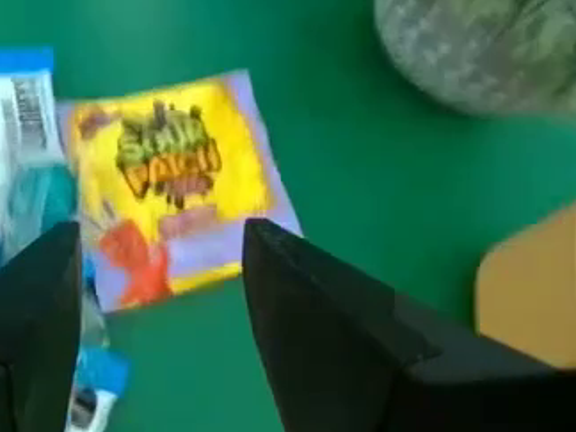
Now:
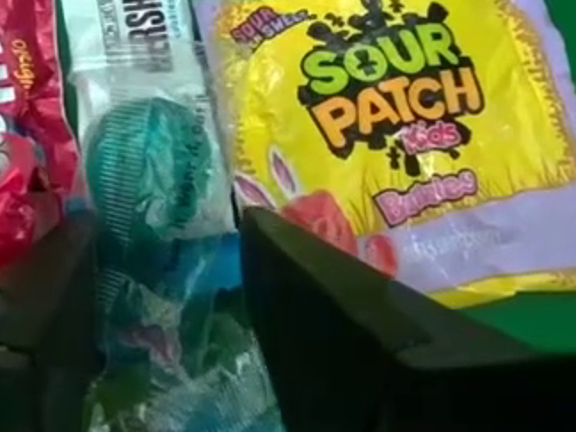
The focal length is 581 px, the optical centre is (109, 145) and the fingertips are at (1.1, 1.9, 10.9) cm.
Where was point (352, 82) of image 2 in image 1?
[146, 153]
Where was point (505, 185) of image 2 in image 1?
[232, 212]
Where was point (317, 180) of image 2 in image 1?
[126, 213]
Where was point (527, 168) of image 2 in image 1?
[244, 201]
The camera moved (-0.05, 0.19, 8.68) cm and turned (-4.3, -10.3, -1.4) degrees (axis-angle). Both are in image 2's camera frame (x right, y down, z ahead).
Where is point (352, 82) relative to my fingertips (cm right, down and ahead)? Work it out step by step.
In image 1: (146, 153)
Lens distortion: small
With the camera's turn undone = (146, 153) rotated by (4.3, 10.3, 1.4) degrees = (254, 111)
Parallax in x = 254 − 352 = -98 px
Pixels from centre = 254 − 109 = 145 px
Depth = (focal length × move right − pixels from centre × move ahead) / parallax = (581 × (-0.05) − 145 × 8.68) / (-98) = (-29.05 − 1258.6) / (-98) = -1287.65 / (-98) = 13.1 cm
Right of the camera = (x − centre x) × depth / focal length = (352 − 109) × 13.1 / 581 = 5.5 cm
Down from the camera = (y − centre y) × depth / focal length = (82 − 145) × 13.1 / 581 = -1.4 cm
From the fingertips = (right, down, depth) − fingertips = (5.5, -1.4, 13.1) − (1.1, 1.9, 10.9) = (4.4, -3.3, 2.2) cm
Between the fingers? no
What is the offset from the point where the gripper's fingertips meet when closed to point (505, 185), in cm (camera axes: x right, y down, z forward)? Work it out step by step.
In image 1: (232, 212)
Lens distortion: small
With the camera's turn undone = (232, 212) rotated by (4.3, 10.3, 1.4) degrees = (344, 175)
Parallax in x = 344 − 505 = -161 px
Pixels from centre = 344 − 109 = 235 px
Depth = (focal length × move right − pixels from centre × move ahead) / parallax = (581 × (-0.05) − 235 × 8.68) / (-161) = (-29.05 − 2039.8) / (-161) = -2068.85 / (-161) = 12.8 cm
Right of the camera = (x − centre x) × depth / focal length = (505 − 109) × 12.8 / 581 = 8.7 cm
Down from the camera = (y − centre y) × depth / focal length = (185 − 145) × 12.8 / 581 = 0.9 cm
From the fingertips = (right, down, depth) − fingertips = (8.7, 0.9, 12.8) − (1.1, 1.9, 10.9) = (7.6, -1.0, 1.9) cm
Between the fingers? no
